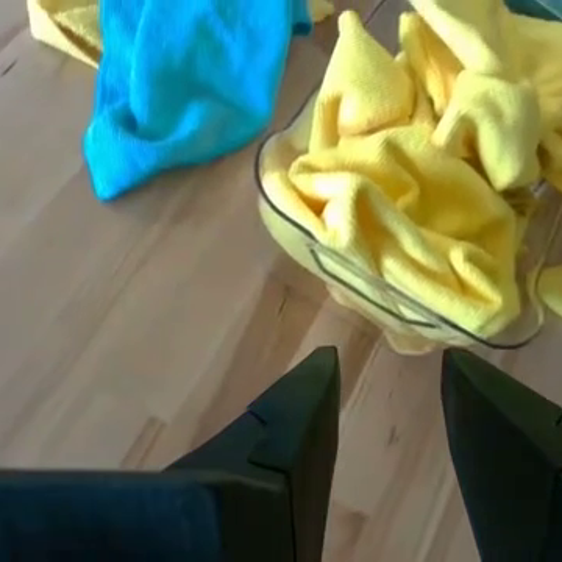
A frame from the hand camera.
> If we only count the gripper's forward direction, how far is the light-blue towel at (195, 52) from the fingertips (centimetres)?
About 26.7 cm.
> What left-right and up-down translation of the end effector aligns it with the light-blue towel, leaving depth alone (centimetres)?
Just 11.3 cm to the left and 8.7 cm up.
